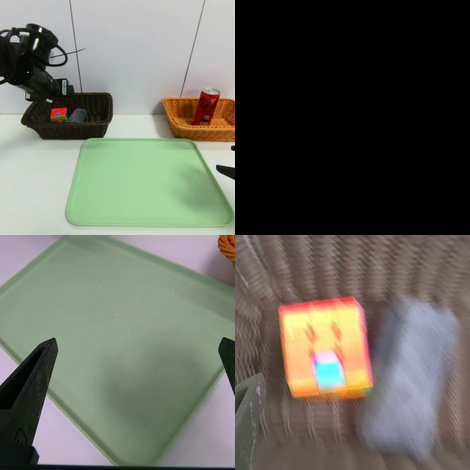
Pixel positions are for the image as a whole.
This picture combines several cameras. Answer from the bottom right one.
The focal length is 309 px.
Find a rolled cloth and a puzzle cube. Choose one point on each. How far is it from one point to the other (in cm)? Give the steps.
Rolled cloth: at (411, 374), depth ≈ 23.9 cm
Puzzle cube: at (324, 348), depth ≈ 23.3 cm
Difference across the image ≈ 6.9 cm
Depth difference = 23.9 - 23.3 = 0.6 cm
Distance = sqrt(difference across the image^2 + depth difference^2) = sqrt(6.9^2 + 0.6^2) = 6.9 cm
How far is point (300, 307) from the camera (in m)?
0.294
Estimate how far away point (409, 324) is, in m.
0.243
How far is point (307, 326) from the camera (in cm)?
23.4
